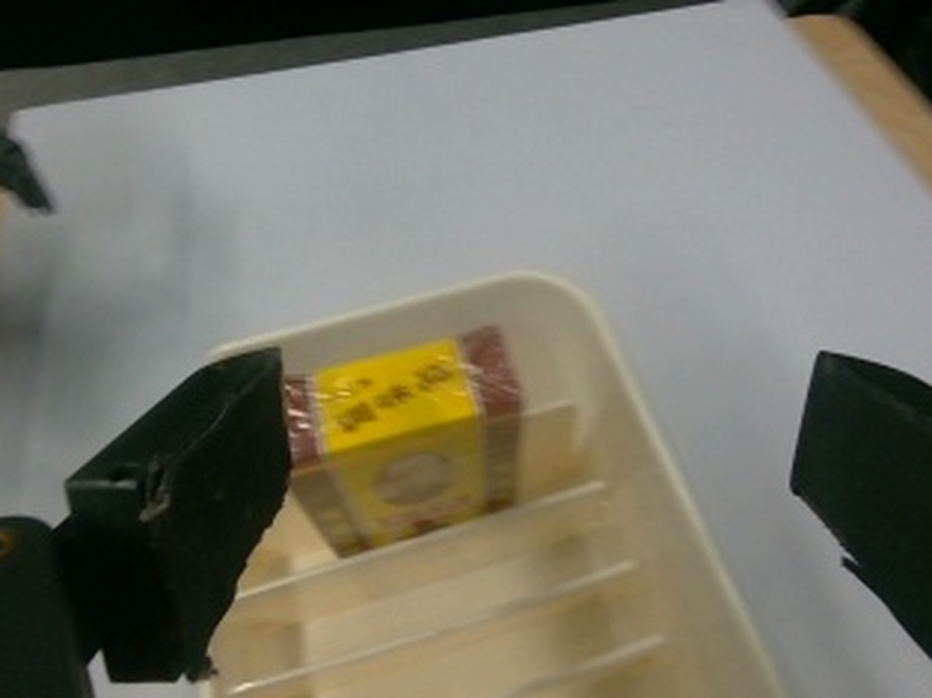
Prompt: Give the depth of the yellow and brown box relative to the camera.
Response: 14.9 centimeters

